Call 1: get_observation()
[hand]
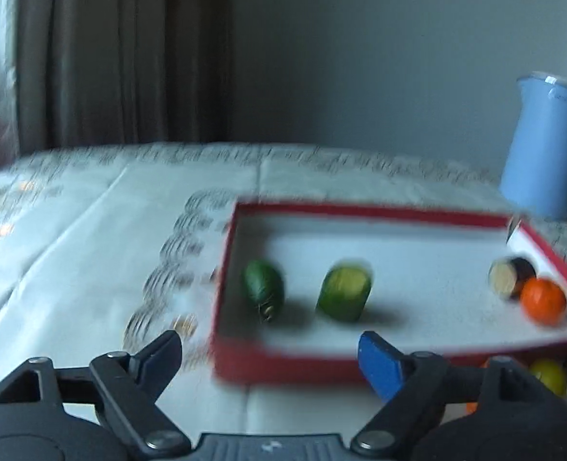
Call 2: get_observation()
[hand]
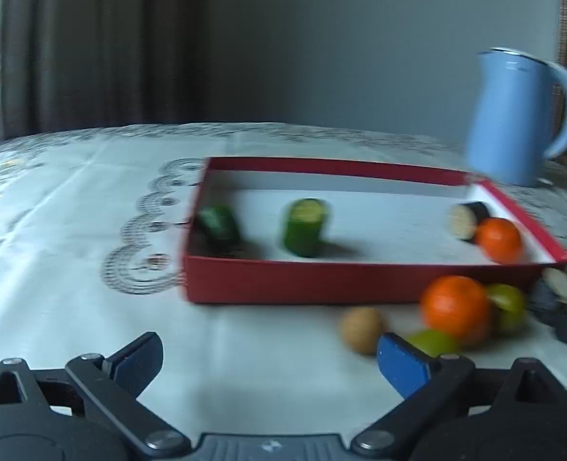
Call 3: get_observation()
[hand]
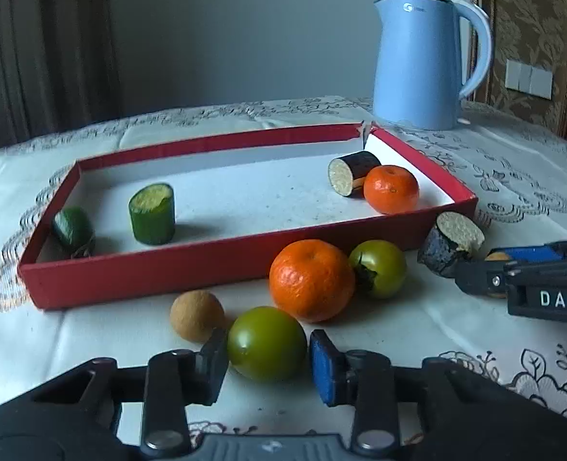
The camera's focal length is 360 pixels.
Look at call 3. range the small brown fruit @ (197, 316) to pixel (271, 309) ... 4.1 centimeters
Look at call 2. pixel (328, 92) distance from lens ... 120.3 centimeters
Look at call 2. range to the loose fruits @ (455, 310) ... 18.3 centimeters
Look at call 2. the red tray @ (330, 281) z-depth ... 20.9 centimeters
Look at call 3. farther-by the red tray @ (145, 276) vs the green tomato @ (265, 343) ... 5.6 centimeters
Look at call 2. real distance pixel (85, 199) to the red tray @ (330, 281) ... 27.4 centimeters
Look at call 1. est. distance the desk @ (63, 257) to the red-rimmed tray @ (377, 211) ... 30.6 centimeters
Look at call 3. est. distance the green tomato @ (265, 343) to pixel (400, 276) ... 9.2 centimeters
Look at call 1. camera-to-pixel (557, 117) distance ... 42.6 centimeters
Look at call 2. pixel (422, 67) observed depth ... 107.6 centimeters
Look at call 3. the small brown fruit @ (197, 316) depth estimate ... 16.4 centimeters
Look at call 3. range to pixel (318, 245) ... 18.5 centimeters
